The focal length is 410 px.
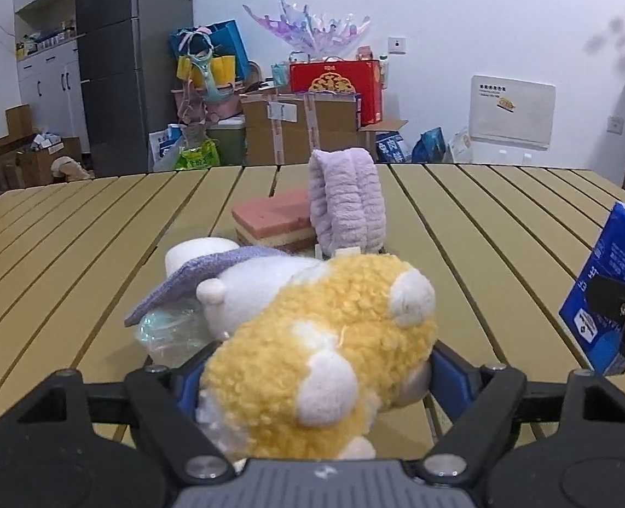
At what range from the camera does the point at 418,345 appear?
12.6 centimetres

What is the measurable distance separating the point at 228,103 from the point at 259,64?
0.304 metres

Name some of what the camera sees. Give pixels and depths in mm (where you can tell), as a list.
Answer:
- purple knitted cap [199,277]
- fluffy purple headband [344,200]: 350 mm
- pink sponge [276,222]: 381 mm
- yellow-and-white plush toy [330,348]: 110 mm
- slatted yellow table [57,238]: 455 mm
- crumpled clear plastic bag [172,332]

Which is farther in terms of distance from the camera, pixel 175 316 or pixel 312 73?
pixel 312 73

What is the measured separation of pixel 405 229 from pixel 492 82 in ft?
5.769

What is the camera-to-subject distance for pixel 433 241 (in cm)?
40.9

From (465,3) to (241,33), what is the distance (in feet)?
4.046

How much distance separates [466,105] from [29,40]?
3.357 m

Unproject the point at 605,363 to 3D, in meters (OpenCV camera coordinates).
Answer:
(0.144, 0.055, 0.160)

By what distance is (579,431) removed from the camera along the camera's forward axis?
60 mm

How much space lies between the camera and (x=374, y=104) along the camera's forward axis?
5.389 feet

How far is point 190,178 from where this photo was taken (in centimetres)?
64.0

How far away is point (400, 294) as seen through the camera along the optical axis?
127 mm

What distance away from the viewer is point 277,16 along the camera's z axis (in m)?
2.021

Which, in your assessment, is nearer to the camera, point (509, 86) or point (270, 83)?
point (509, 86)

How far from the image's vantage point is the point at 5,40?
234.6 centimetres

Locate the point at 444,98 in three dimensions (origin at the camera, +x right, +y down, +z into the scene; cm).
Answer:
(66.8, -79.6, 191.0)

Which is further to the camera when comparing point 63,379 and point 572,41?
point 572,41
